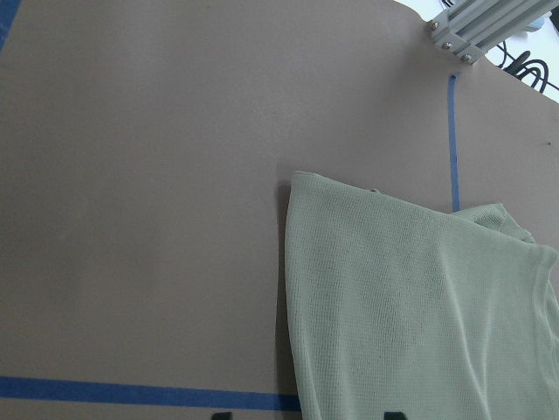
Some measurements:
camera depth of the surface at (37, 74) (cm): 24.8
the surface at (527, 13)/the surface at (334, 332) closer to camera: surface at (334, 332)
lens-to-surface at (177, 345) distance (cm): 24.5
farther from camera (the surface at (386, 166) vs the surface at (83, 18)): surface at (386, 166)
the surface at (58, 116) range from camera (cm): 24.8
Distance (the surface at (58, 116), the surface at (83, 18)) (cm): 7.5
